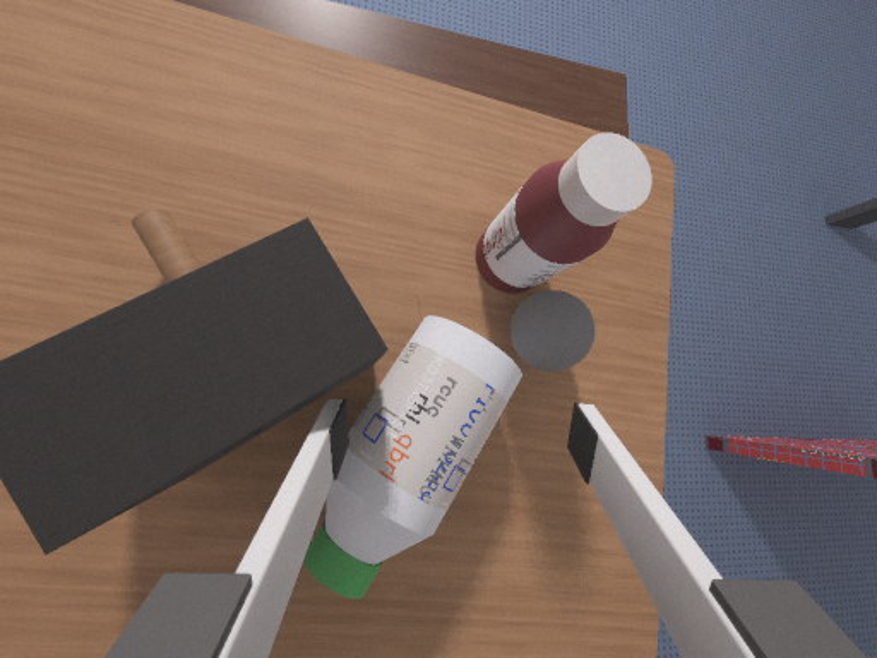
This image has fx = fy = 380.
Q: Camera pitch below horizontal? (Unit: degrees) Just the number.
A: 75
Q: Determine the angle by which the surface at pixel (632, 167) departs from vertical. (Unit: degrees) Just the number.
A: 90
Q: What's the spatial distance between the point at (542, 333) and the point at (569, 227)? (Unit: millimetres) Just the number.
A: 54
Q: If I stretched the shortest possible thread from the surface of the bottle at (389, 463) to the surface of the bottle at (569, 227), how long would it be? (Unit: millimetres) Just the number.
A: 44
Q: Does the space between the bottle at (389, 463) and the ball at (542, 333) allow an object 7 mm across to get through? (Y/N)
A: Y.
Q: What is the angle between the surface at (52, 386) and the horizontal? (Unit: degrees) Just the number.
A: 0
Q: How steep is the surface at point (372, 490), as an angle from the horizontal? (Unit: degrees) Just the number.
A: 20
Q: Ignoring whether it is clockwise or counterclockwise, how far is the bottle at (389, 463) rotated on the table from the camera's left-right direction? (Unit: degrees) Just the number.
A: 57
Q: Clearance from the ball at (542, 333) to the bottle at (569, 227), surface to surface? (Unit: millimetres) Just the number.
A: 5
